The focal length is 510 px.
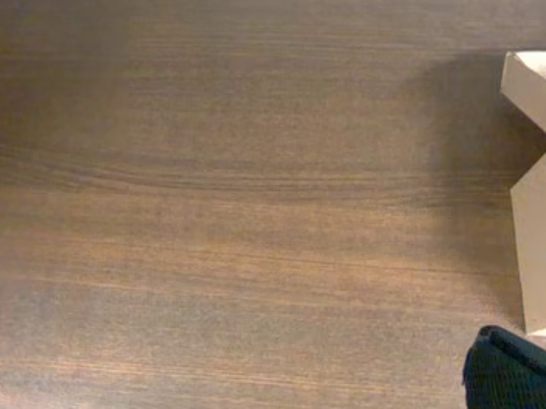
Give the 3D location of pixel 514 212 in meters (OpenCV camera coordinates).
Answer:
(0.222, 0.006, 0.486)

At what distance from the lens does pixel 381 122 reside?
0.530m

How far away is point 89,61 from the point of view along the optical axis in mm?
587

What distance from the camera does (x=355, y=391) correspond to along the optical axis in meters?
0.440

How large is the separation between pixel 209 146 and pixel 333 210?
0.482 feet

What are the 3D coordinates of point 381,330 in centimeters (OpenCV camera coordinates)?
(9.4, 10.9, 45.6)

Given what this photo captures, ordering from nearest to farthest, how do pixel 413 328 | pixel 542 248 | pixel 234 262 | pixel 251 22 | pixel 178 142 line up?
1. pixel 542 248
2. pixel 413 328
3. pixel 234 262
4. pixel 178 142
5. pixel 251 22

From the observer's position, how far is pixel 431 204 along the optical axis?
494 millimetres

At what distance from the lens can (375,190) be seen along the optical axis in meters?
0.503

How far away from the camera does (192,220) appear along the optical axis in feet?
1.655

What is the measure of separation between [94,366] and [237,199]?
0.206 meters

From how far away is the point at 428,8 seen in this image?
57.9 cm

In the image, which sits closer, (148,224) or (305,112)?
(148,224)

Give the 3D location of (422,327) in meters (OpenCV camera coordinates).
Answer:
(0.128, 0.106, 0.456)

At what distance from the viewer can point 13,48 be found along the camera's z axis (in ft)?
1.978

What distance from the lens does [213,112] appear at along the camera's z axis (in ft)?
1.797

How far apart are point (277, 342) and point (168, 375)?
10.1 centimetres

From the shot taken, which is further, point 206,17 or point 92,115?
point 206,17

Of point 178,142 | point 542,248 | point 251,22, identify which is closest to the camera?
point 542,248

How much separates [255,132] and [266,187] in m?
0.064

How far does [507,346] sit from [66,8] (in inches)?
26.50

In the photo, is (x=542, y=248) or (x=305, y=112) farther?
(x=305, y=112)

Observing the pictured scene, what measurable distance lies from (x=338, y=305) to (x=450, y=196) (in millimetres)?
151
